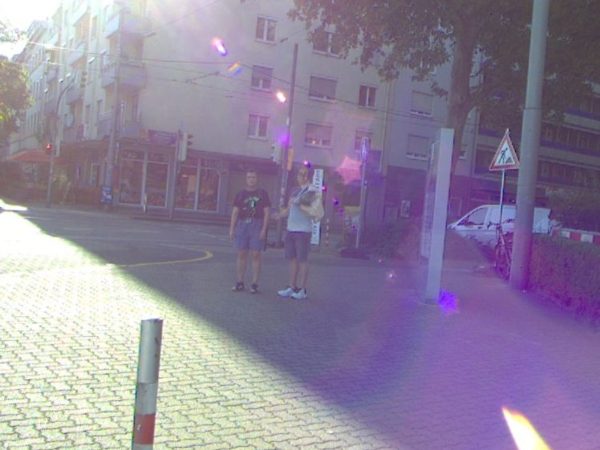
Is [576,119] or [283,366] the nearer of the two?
[283,366]

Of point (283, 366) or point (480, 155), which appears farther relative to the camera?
point (480, 155)

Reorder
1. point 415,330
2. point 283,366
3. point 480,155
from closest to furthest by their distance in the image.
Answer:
point 283,366
point 415,330
point 480,155

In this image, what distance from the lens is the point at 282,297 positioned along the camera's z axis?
34.8ft

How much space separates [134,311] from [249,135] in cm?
3881

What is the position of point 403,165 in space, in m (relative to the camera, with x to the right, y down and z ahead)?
(6.87, -3.72, 51.40)

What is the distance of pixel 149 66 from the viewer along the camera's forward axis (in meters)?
44.1

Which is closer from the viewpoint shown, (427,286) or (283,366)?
(283,366)

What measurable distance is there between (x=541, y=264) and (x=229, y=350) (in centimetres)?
736

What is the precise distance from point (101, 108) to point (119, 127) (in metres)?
5.91

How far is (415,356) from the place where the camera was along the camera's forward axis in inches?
289

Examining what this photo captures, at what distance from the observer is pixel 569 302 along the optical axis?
36.9 ft

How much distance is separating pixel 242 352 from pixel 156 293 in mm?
3377

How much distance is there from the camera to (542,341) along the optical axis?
8873 millimetres

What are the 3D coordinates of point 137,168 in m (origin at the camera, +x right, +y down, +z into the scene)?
(-9.47, -3.21, 47.81)

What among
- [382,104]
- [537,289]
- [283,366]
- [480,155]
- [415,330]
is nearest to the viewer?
[283,366]

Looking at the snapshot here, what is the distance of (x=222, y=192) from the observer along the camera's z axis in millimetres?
46124

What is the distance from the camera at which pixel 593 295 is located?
377 inches

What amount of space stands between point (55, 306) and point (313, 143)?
44.1m

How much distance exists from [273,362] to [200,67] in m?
40.1

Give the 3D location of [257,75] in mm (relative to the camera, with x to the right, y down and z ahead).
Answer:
(-2400, -8366, 46754)

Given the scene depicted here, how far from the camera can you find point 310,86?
158 ft

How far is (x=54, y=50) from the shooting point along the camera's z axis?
68.6 meters
